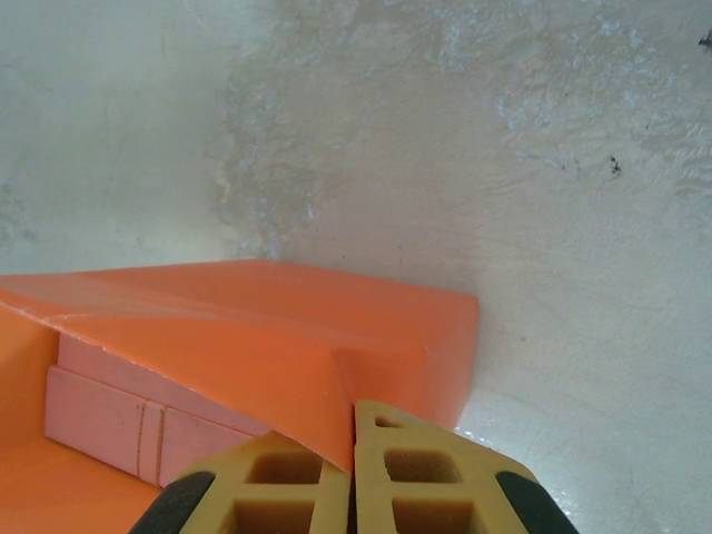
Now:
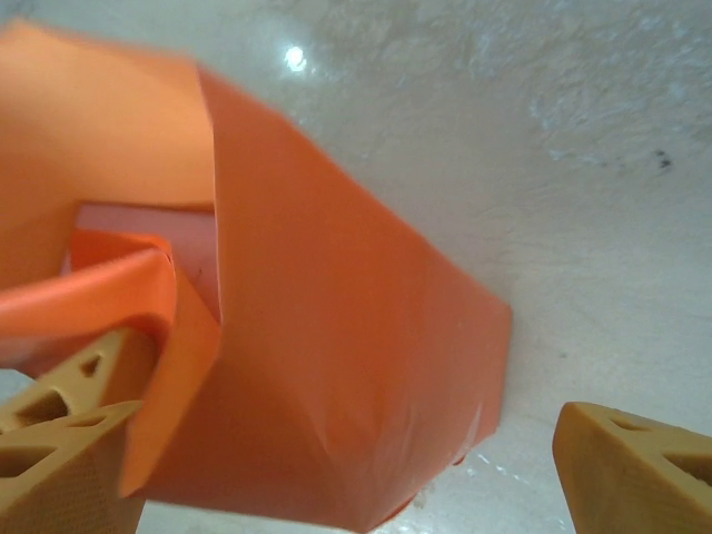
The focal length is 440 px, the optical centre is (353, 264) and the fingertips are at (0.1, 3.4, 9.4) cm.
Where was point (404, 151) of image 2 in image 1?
[376, 144]
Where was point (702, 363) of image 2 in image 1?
[636, 344]
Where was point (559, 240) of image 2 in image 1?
[521, 237]
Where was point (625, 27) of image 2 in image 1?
[588, 30]
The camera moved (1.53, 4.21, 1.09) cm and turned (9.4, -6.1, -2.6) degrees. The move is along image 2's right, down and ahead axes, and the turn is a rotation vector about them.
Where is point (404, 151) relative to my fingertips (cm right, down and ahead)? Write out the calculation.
In image 1: (376, 144)
Lens distortion: small
Without the rotation = (376, 144) rotated by (-9.4, 6.1, 2.6) degrees = (426, 220)
Parallax in y = 220 - 151 = 69 px
Pixels from centre = 220 - 264 = -44 px
Depth = (focal length × move down - pixels from centre × move ahead) / parallax = (440 × 4.21 - (-44) × 1.09) / 69 = (1852.4 - (-47.96)) / 69 = 1900.36 / 69 = 27.5 cm
Right of the camera = (x - centre x) × depth / focal length = (404 - 353) × 27.5 / 440 = 3.2 cm
Down from the camera = (y - centre y) × depth / focal length = (151 - 264) × 27.5 / 440 = -7.1 cm
From the fingertips = (right, down, depth) - fingertips = (3.2, -7.1, 27.5) - (0.1, 3.4, 9.4) = (3.1, -10.5, 18.1) cm
Between the fingers? no
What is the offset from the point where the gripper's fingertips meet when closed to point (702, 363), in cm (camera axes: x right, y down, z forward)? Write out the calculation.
In image 1: (636, 344)
Lens distortion: small
Without the rotation = (636, 344) rotated by (-9.4, 6.1, 2.6) degrees = (718, 448)
Parallax in y = 448 - 363 = 85 px
Pixels from centre = 448 - 264 = 184 px
Depth = (focal length × move down - pixels from centre × move ahead) / parallax = (440 × 4.21 - 184 × 1.09) / 85 = (1852.4 - 200.56) / 85 = 1651.84 / 85 = 19.4 cm
Right of the camera ≈ 15.6 cm
Down from the camera ≈ 4.4 cm
From the fingertips = (right, down, depth) - fingertips = (15.6, 4.4, 19.4) - (0.1, 3.4, 9.4) = (15.5, 1.0, 10.0) cm
Between the fingers? no
